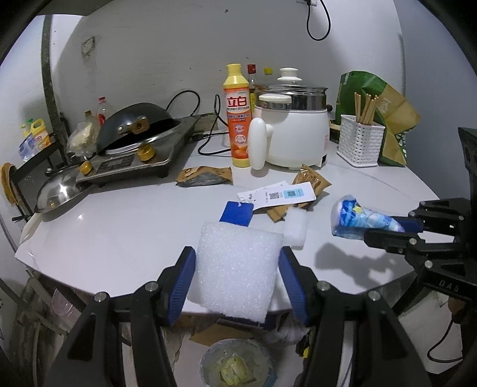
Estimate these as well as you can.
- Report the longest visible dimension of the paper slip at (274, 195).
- approx. 0.122 metres
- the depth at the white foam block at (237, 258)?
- approx. 0.113 metres
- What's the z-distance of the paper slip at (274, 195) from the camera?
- approx. 0.293 metres
